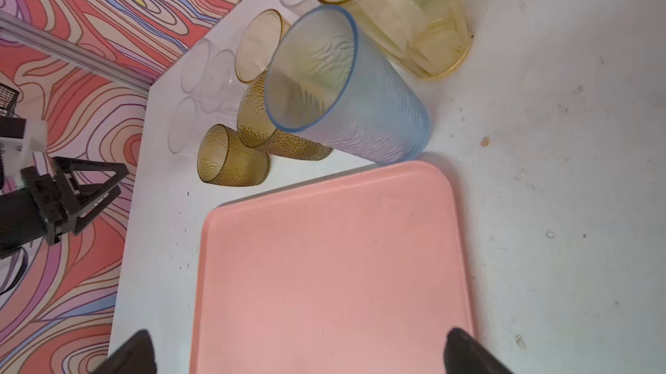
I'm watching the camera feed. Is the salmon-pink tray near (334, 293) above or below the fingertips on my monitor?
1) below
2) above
2) above

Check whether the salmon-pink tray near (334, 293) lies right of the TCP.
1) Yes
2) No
1) Yes

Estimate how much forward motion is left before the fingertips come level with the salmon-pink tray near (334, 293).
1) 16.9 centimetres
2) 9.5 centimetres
1) 16.9 centimetres

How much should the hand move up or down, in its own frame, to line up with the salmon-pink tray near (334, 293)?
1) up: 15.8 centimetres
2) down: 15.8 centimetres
2) down: 15.8 centimetres

